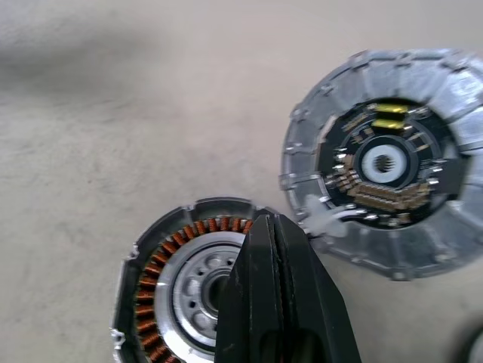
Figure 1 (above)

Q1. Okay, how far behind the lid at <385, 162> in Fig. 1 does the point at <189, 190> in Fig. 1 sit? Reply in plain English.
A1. My estimate is 6.0 cm.

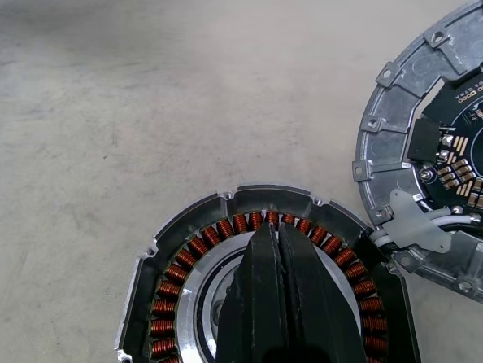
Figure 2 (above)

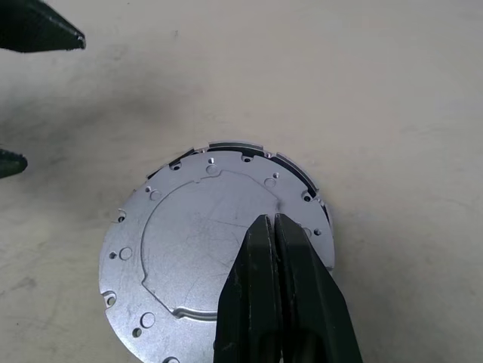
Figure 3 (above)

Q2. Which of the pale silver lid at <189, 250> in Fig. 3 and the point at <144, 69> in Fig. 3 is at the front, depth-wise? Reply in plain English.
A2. The pale silver lid at <189, 250> in Fig. 3 is in front.

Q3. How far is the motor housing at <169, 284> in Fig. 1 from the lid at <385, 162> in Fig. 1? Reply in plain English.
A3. Looks like 9.3 cm.

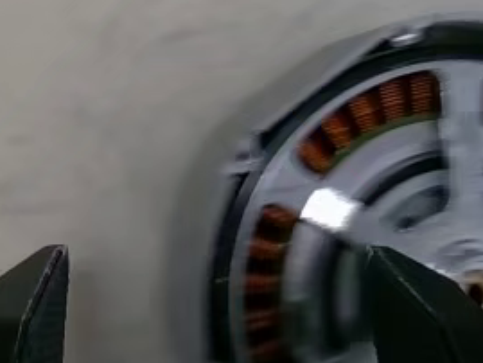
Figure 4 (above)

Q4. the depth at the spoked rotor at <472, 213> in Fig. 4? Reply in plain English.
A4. Its depth is about 11.6 cm.

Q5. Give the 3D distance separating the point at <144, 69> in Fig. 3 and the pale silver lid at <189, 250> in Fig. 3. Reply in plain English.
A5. Just about 16.6 cm.

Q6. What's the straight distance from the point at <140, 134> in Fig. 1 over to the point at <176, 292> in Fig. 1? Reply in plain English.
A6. Just about 11.6 cm.

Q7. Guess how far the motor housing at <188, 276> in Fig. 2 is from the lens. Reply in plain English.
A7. 9.8 cm.

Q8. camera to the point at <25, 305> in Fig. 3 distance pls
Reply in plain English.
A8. About 13.6 cm from the camera.

